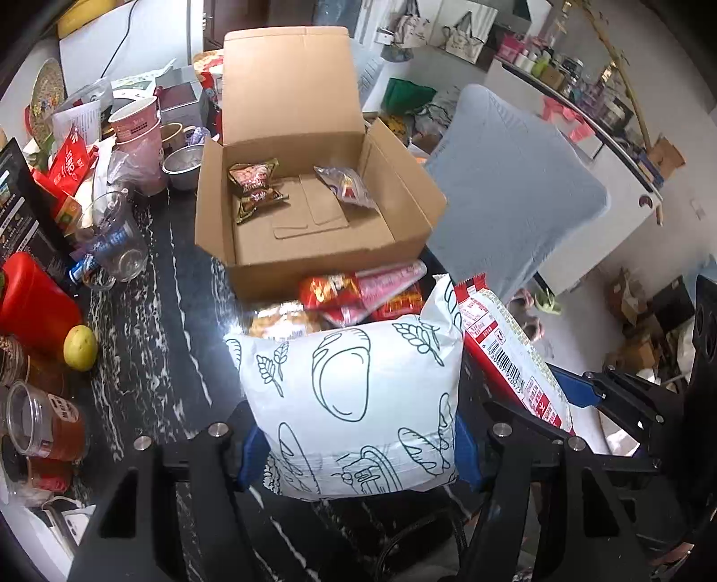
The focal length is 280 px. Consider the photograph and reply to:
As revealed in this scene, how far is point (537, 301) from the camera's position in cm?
135.6

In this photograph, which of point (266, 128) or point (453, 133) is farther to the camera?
point (453, 133)

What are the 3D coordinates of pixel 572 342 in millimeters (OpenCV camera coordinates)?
(1340, 249, 1312)

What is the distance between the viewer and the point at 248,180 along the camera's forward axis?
34.4cm

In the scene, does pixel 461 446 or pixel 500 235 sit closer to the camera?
pixel 461 446

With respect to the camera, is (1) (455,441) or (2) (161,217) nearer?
(1) (455,441)

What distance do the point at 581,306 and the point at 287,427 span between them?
7.002ft

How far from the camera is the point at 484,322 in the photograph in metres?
0.130

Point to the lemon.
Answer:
(79,341)

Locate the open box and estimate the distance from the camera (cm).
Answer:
(314, 215), 39.1 cm

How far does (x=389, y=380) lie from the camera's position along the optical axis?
78mm

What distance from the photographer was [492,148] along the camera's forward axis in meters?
0.518

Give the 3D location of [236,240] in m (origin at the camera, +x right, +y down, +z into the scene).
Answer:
(-0.166, -0.085, 0.345)

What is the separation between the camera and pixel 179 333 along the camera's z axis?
0.914ft

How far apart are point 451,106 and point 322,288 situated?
1.926m

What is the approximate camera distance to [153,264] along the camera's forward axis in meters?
0.310

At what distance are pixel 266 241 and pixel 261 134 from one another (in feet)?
0.556

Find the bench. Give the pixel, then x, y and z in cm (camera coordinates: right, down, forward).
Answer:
[148,313], at (-26.8, 1.4, 27.9)

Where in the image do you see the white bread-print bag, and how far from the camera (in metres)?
[359, 403], 0.077 metres

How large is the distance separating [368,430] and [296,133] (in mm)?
418

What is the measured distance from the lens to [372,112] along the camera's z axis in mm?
1835
